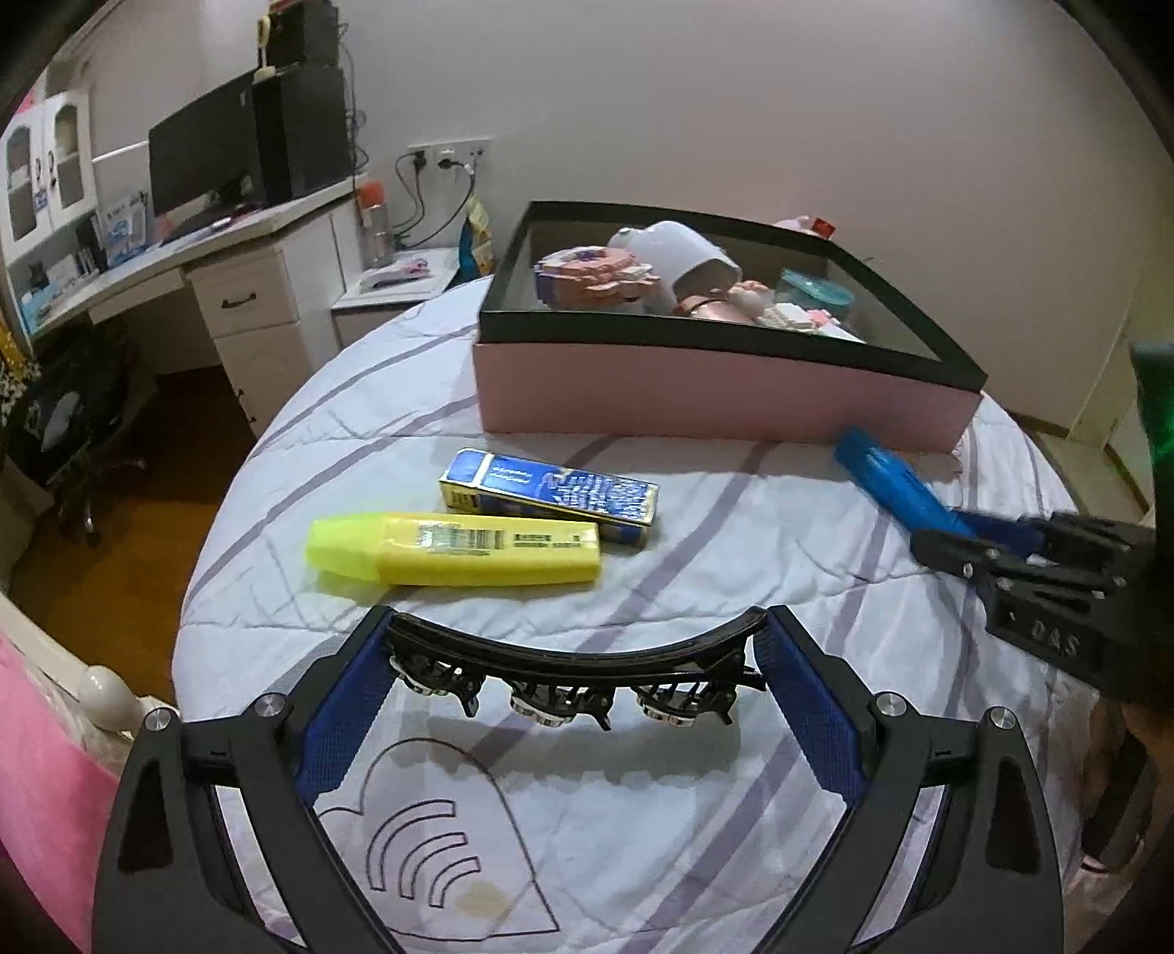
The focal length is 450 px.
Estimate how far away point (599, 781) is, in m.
0.10
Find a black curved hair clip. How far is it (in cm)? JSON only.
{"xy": [573, 662], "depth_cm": 9.4}
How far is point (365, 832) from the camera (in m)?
0.08
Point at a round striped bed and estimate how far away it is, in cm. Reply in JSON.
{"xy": [734, 587], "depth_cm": 14.8}
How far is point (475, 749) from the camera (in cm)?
10.7
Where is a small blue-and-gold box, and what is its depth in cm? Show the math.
Location: (551, 495)
Endpoints: (442, 475), (654, 517)
Span in the image = √((654 − 442)² + (517 − 475)²) = 216 px
True span ≈ 7.9 cm
Depth = focal length × true span / span in the image = 450 × 7.9 / 216 = 16.5 cm
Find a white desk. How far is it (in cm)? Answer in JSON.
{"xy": [243, 293], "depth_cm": 74.2}
